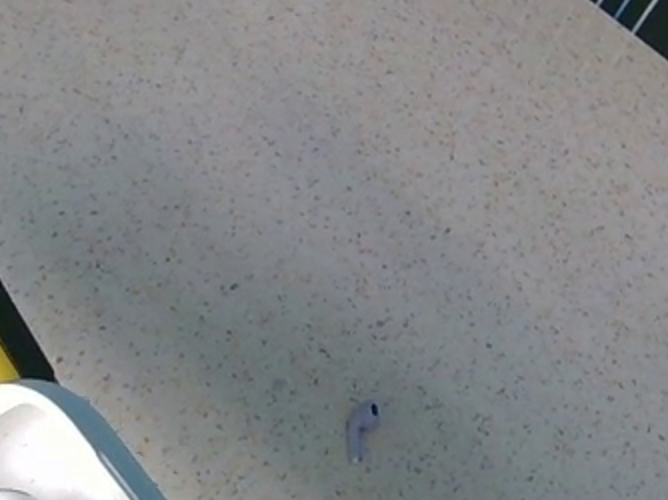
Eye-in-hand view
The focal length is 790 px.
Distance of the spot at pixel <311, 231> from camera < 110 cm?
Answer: Yes
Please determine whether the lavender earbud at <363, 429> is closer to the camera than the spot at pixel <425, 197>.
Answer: Yes
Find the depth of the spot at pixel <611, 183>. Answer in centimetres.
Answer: 55.3 cm
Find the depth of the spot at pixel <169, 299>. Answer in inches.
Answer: 16.9 in
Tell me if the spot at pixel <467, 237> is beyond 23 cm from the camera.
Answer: Yes
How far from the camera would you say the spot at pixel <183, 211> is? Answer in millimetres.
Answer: 466 mm
